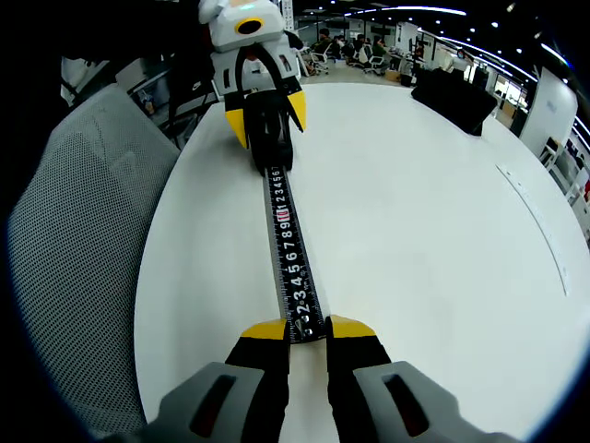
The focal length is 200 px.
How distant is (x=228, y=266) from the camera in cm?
15.4

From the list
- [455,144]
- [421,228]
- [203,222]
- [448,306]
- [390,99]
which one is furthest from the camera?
[390,99]

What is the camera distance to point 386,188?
7.67 inches

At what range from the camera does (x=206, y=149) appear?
0.274 m

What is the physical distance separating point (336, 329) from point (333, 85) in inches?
23.14

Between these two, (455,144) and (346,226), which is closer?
(346,226)

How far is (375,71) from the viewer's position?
10.041 ft

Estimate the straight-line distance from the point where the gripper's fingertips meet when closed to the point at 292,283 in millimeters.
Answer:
26

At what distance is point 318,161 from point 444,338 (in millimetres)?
227

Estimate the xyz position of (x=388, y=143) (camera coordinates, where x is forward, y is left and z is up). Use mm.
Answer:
(250, -127, 123)

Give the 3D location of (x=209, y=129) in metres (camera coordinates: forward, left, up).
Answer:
(0.323, 0.184, 0.193)

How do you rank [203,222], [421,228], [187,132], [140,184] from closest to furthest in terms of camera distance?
1. [421,228]
2. [203,222]
3. [140,184]
4. [187,132]

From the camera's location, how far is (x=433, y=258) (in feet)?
0.473

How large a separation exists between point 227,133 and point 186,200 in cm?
16.3

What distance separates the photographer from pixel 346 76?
2.887 metres

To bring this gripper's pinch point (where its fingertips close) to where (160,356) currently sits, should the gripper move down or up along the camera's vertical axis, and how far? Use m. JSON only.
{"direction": "down", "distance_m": 0.048}

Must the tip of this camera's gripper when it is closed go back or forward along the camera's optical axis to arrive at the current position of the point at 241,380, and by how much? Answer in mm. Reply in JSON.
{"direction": "back", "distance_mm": 77}

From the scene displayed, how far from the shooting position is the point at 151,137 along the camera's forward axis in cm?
22.5

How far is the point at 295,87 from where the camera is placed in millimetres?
176

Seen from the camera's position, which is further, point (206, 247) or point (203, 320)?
point (206, 247)

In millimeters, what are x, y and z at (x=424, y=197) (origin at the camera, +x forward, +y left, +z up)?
(186, -136, 33)

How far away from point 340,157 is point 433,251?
0.505 ft

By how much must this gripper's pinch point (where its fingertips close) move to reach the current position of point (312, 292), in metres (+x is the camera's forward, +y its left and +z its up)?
(0.000, -0.002, 0.018)

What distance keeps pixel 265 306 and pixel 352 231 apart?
0.096 metres

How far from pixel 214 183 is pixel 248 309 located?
0.159 metres

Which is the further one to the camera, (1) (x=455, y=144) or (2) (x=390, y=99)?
(2) (x=390, y=99)

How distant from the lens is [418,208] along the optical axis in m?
0.177
